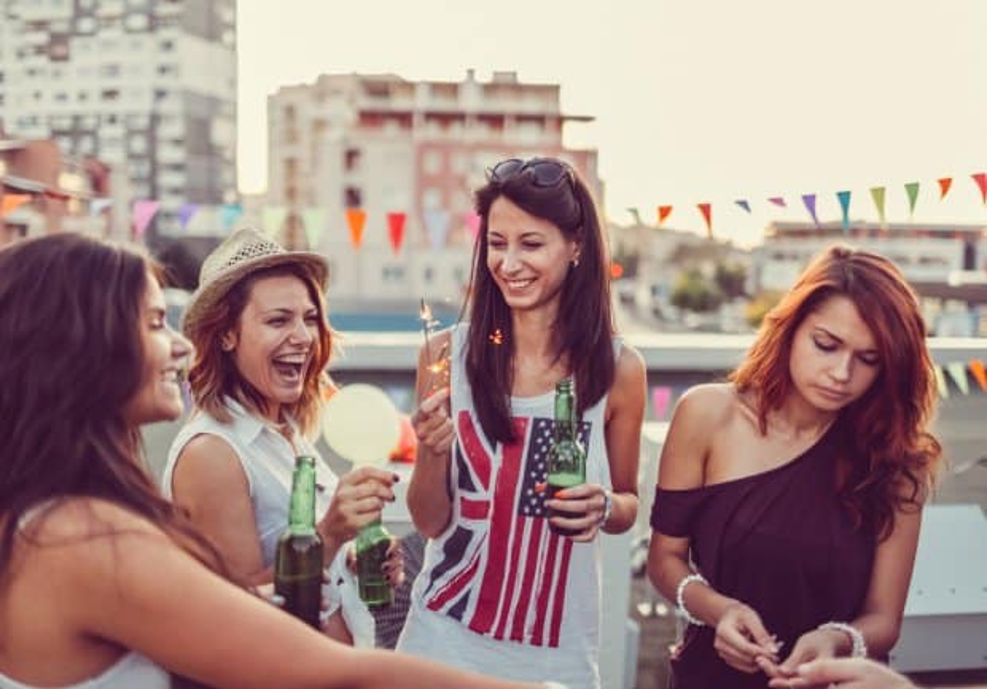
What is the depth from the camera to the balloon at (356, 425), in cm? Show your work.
Edges: (360, 383), (360, 467)
Real size across the line of sight ≈ 13.0 cm
Apparent size = 467 − 383 = 84 px
Focal length ≈ 890 px
Distance = focal length × real size / apparent size = 890 × 13.0 / 84 = 137.7 cm
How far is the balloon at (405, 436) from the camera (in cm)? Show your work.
Edges: (408, 417), (397, 463)
Real size across the line of sight ≈ 17.0 cm
Apparent size = √((408 − 397)² + (463 − 417)²) = 47 px
Distance = focal length × real size / apparent size = 890 × 17.0 / 47 = 321.9 cm
